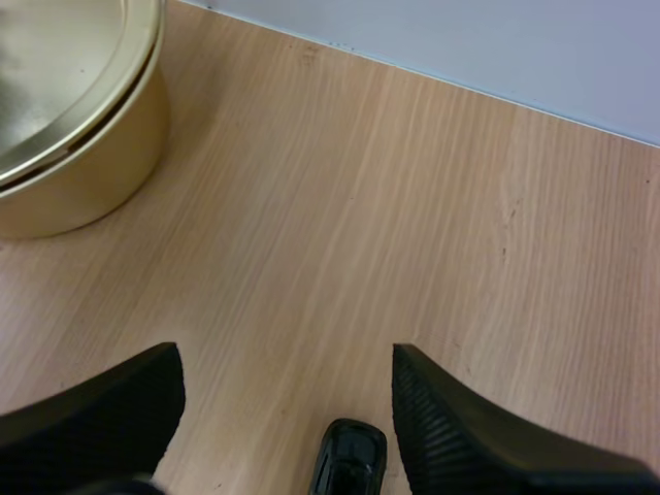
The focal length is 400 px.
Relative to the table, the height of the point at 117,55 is seven centimetres.
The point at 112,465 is ten centimetres above the table.
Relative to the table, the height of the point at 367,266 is zero centimetres.
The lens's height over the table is twenty centimetres.
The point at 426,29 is three centimetres above the table.
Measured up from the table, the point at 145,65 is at seven centimetres.
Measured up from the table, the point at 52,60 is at seven centimetres.
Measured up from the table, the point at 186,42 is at zero centimetres.
